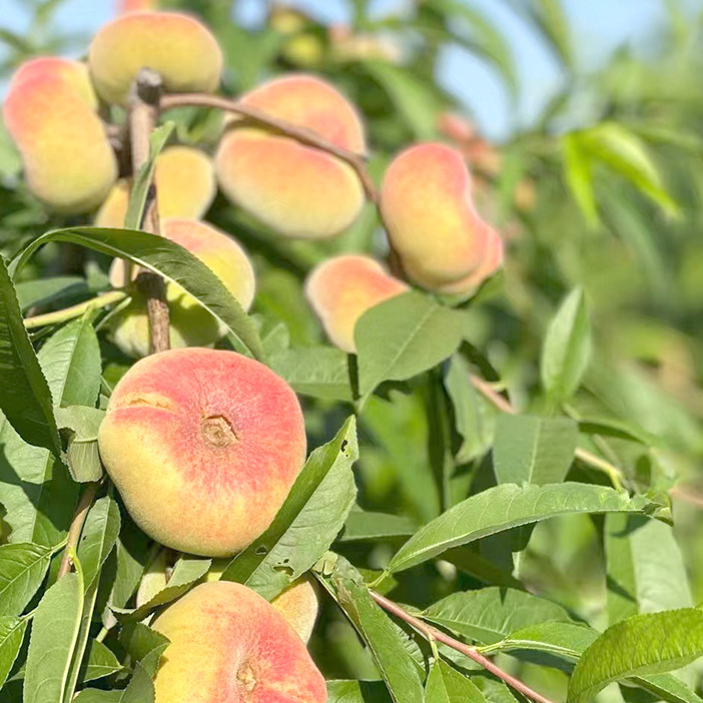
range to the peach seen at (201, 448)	539 millimeters
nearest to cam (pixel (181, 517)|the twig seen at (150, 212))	pixel (181, 517)
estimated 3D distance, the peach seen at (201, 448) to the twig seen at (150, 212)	136 millimeters
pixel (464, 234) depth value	732 millimeters
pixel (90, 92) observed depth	744 millimeters
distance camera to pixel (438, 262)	739 millimeters
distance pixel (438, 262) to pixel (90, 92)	178 millimeters
